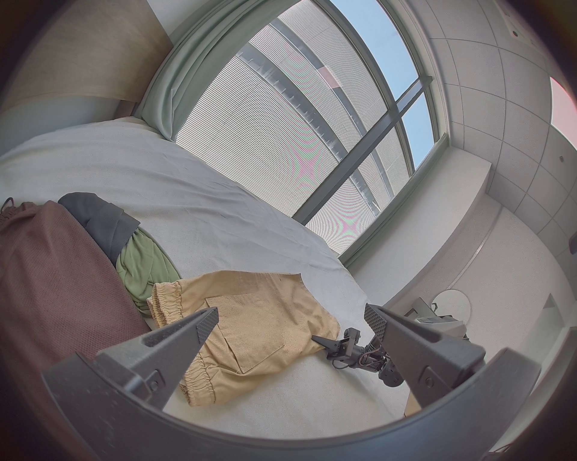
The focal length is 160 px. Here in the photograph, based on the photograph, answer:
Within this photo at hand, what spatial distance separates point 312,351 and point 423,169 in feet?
8.463

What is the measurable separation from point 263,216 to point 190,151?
2.252ft

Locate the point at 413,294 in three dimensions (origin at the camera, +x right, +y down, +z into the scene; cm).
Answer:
(184.4, 94.8, 180.4)

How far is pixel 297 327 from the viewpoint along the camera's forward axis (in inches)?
12.25

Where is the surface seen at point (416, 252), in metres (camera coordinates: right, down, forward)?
(1.605, 0.275, 1.582)

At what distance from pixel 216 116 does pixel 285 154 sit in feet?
1.965

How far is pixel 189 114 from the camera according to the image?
2.295 feet

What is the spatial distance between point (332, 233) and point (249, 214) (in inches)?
52.68

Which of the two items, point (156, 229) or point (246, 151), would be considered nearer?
point (156, 229)

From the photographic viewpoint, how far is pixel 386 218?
1867 millimetres

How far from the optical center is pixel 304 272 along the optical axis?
665mm

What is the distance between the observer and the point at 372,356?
0.976 ft

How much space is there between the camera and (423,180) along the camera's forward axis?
1.730 metres

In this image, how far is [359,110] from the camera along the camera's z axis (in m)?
1.178

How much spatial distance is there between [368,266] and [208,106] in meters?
2.371

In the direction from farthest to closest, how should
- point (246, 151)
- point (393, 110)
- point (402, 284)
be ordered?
point (402, 284) → point (393, 110) → point (246, 151)

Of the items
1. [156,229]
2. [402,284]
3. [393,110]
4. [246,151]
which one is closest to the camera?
[156,229]

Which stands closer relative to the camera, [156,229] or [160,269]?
[160,269]

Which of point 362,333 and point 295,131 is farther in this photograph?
point 295,131

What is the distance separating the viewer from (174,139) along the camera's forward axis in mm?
740

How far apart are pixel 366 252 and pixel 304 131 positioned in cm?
171.4

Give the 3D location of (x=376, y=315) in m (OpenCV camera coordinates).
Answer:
(0.051, 0.049, 0.075)

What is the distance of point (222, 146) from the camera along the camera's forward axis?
3.151 ft
